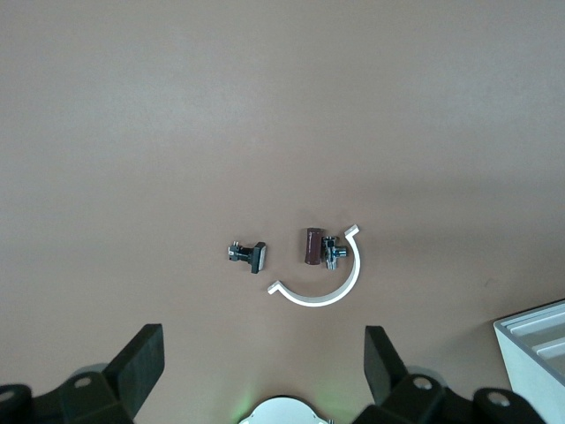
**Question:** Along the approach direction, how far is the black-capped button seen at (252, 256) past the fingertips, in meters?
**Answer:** 0.435 m.

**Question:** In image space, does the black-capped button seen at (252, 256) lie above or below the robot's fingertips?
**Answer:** Above.

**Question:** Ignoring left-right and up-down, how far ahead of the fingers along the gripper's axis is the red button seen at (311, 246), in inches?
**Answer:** 16.8 in.

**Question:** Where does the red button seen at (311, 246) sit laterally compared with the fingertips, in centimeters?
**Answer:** Right 5.4 cm.

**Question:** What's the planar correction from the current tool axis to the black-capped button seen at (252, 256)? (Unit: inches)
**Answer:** Left 1.9 in; down 1.9 in.

